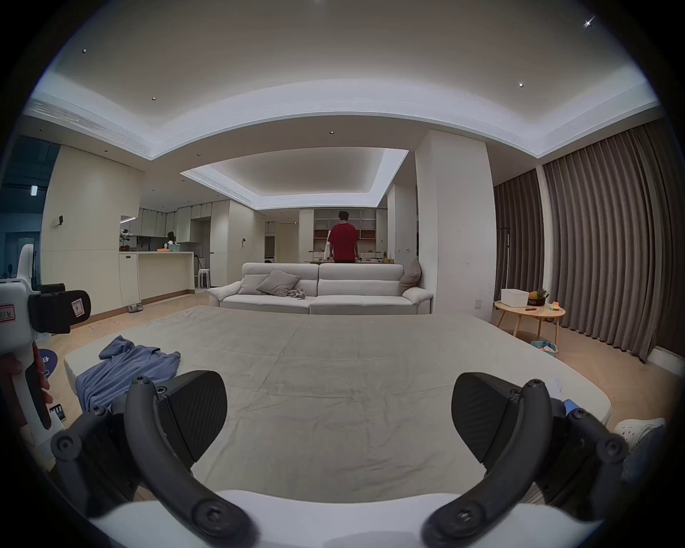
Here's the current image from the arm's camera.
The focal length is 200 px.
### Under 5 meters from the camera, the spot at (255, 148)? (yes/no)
yes

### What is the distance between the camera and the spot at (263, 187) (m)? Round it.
4.75 meters

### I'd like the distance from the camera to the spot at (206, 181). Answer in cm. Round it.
326 centimeters

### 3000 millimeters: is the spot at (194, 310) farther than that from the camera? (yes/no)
no

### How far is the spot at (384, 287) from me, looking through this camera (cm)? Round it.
256 centimeters

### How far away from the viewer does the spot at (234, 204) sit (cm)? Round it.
468 centimeters

